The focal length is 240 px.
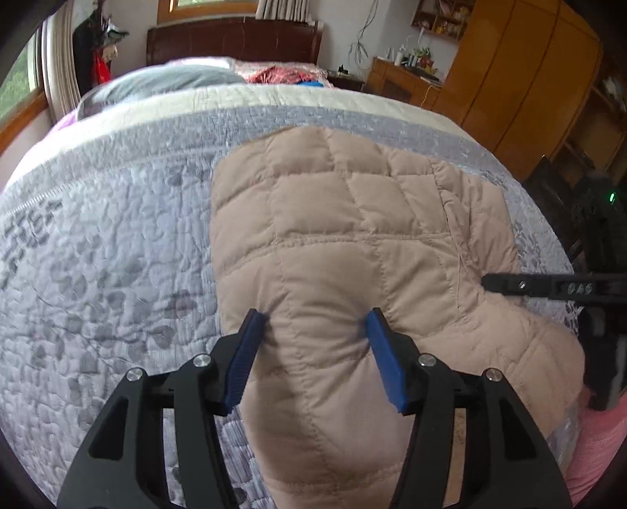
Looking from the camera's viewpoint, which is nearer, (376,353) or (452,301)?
(376,353)

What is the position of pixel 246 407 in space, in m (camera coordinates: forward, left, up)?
(0.098, 0.034, -0.074)

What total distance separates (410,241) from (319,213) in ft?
0.196

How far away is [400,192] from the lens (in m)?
0.159

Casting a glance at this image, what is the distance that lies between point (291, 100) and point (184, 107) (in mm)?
217

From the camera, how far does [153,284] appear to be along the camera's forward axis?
0.168 metres

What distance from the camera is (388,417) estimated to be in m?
0.093

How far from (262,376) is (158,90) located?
91.1 cm

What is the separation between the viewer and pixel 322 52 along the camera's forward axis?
1.916 meters

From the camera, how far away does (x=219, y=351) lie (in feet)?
0.267

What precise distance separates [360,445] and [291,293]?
8.4cm

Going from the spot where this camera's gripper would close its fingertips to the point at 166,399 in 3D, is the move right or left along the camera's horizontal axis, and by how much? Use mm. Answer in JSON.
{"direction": "left", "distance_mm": 50}

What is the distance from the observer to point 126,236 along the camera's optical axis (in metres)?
0.185

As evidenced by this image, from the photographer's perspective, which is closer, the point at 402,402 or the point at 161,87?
the point at 402,402

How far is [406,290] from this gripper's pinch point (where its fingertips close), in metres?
0.055

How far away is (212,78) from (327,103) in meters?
0.514

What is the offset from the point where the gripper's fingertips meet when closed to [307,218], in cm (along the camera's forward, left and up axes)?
(0.4, 0.4, 5.6)

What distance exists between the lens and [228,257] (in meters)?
0.138

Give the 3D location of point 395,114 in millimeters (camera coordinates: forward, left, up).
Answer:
(477, -194, 342)

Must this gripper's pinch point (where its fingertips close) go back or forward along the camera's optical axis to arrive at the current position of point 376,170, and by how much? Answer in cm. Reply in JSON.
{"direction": "forward", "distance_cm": 3.3}

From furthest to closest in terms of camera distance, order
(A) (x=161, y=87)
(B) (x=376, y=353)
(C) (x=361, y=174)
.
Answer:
(A) (x=161, y=87)
(C) (x=361, y=174)
(B) (x=376, y=353)

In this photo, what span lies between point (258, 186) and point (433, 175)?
0.459ft

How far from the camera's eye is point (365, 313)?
12.1 centimetres

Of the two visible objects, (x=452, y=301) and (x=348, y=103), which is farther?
(x=348, y=103)

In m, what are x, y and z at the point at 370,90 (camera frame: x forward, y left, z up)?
(2.294, -0.663, 1.980)

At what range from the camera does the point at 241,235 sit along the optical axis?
138mm

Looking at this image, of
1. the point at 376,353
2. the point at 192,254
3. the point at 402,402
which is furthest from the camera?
the point at 192,254
